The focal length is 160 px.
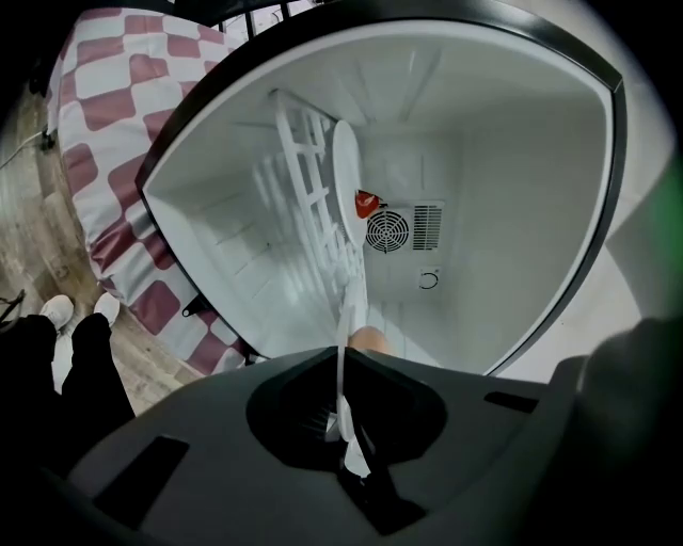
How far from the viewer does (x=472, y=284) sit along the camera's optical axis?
0.20m

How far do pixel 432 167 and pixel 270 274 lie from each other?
36.3 centimetres

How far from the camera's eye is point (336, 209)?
14.4 centimetres

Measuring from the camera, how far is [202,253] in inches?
7.68

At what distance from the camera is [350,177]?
0.17 m

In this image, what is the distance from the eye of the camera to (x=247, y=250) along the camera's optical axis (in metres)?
0.28

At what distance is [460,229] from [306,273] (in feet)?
1.12

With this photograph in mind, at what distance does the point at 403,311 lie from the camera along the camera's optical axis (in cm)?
33.2

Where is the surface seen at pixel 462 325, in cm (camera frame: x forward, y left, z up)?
(22.2, -20.1, -9.1)

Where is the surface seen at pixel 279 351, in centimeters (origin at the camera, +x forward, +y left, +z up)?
(31.0, 13.3, -17.2)

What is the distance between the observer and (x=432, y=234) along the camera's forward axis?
0.855ft

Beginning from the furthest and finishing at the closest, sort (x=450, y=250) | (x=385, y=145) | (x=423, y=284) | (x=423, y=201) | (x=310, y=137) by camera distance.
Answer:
(x=423, y=284) > (x=450, y=250) > (x=423, y=201) > (x=385, y=145) > (x=310, y=137)

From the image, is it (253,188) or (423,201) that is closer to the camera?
(423,201)

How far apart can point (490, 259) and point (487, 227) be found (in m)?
0.04

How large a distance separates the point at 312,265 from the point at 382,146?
0.28m

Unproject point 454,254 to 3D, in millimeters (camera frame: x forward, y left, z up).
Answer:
(262, -209, 31)

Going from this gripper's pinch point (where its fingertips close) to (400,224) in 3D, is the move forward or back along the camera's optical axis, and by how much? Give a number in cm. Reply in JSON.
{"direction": "forward", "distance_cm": 15.1}

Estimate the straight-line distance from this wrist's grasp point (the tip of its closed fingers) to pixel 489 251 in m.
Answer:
0.20

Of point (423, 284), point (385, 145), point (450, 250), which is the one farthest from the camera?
point (423, 284)

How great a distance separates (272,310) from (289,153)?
33.1cm

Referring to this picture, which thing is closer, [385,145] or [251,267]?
[385,145]

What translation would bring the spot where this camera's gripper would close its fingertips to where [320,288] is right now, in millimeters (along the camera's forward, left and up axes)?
(314, 63, 7)

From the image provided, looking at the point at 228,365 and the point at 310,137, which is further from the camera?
the point at 228,365

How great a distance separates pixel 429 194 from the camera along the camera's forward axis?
22.3cm

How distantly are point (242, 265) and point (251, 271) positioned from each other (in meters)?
0.02

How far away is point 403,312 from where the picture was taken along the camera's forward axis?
32.9 centimetres

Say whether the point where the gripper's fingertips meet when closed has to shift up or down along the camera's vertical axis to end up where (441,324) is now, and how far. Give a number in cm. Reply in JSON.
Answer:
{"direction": "down", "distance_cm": 5.5}
